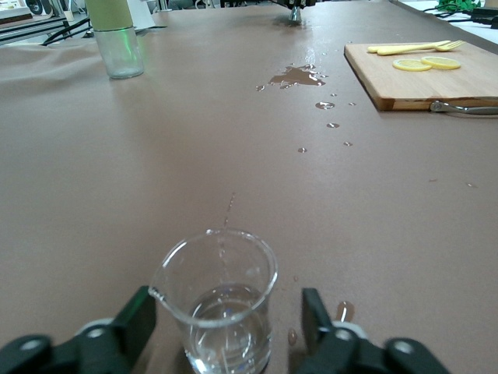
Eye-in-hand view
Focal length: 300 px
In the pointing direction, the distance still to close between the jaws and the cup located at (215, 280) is 1.4 cm.
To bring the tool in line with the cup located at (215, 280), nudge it left.
